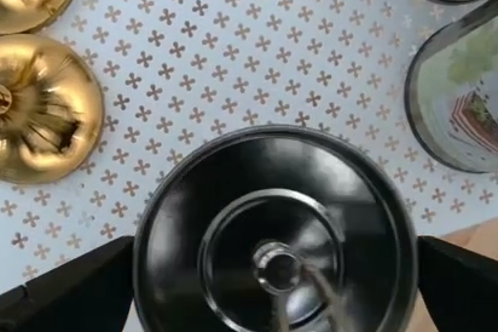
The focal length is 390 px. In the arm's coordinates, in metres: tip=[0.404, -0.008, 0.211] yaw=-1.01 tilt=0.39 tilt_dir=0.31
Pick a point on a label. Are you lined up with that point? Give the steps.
Label: pixel (491, 126)
Where the gripper would land: (280, 257)
Offset right in the image ≈ 0.085 m
Offset up in the image ≈ 0.043 m
Image right, in the arm's axes = (cos(yaw), sin(yaw)) = (cos(-1.01), sin(-1.01)) = (0.532, -0.847)
Image up, in the arm's axes = (-sin(yaw), cos(yaw)) = (0.847, 0.532)
Move = offset right · image right + offset up · image up = 0.085 · (0.532, -0.847) + 0.043 · (0.847, 0.532) = (0.082, -0.049) m
New position = tip + move = (0.404, -0.008) + (0.082, -0.049) = (0.486, -0.057) m
Length of the move = √(0.082² + (-0.049)²) = 0.096 m
Lined up (within 0.02 m)? 0.096 ≥ 0.02, so no
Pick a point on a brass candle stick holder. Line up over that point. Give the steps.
Brass candle stick holder: pixel (24, 98)
Where the gripper would land: (280, 257)
Offset right in the image ≈ -0.096 m
Offset up in the image ≈ 0.059 m
Image right, in the arm's axes = (cos(yaw), sin(yaw)) = (cos(-1.01), sin(-1.01)) = (0.532, -0.847)
Image up, in the arm's axes = (-sin(yaw), cos(yaw)) = (0.847, 0.532)
Move = offset right · image right + offset up · image up = -0.096 · (0.532, -0.847) + 0.059 · (0.847, 0.532) = (-0.001, 0.113) m
New position = tip + move = (0.404, -0.008) + (-0.001, 0.113) = (0.403, 0.105) m
Length of the move = √((-0.001)² + 0.113²) = 0.113 m
Lined up to begin with (within 0.02 m)? 0.113 ≥ 0.02, so no
